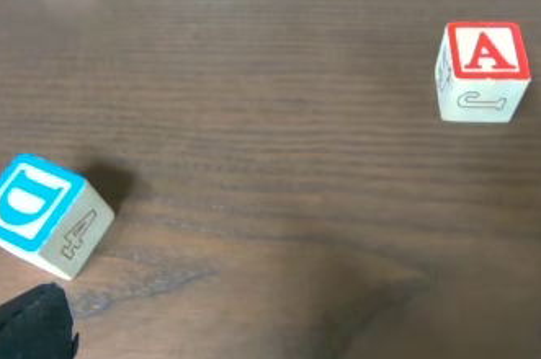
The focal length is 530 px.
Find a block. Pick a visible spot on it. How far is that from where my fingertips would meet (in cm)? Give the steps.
Where the fingertips would meet: at (319, 326), depth ≈ 9.5 cm
Block: at (43, 216), depth ≈ 17.4 cm
Ahead = object depth - fingertip depth = 17.4 - 9.5 = 7.9 cm
Right of the fingertips ≈ -9.1 cm
Down from the fingertips ≈ -0.7 cm
Distance = √(ahead² + right² + down²) = √(7.9² + (-9.1)² + (-0.7)²) = 12.1 cm
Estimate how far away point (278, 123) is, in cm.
22.7
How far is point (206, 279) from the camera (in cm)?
19.2
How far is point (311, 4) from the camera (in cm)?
26.3
